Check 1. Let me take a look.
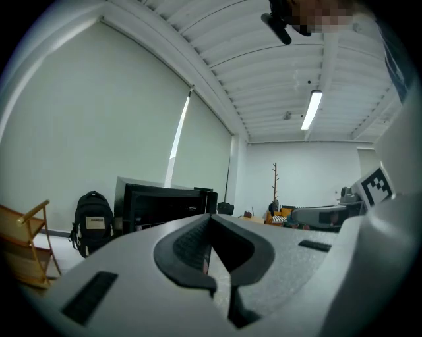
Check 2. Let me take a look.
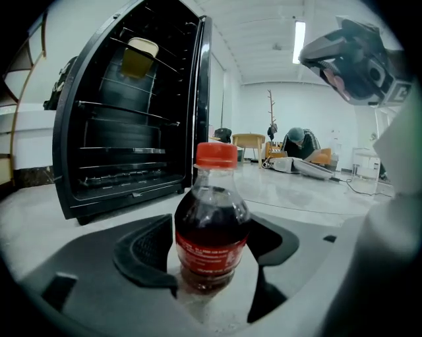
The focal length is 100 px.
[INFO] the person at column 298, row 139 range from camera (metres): 1.0
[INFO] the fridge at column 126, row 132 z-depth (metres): 0.3
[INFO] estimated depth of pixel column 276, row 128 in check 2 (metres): 1.8
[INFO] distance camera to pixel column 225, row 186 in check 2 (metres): 0.1
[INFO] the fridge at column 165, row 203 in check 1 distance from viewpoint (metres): 0.6
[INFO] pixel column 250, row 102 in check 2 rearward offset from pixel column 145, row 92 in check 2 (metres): 2.5
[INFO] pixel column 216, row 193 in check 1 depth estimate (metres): 0.5
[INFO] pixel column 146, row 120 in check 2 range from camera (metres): 0.5
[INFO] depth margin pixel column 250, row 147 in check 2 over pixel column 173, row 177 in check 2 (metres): 1.2
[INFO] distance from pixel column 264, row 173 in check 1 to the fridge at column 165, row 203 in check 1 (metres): 3.2
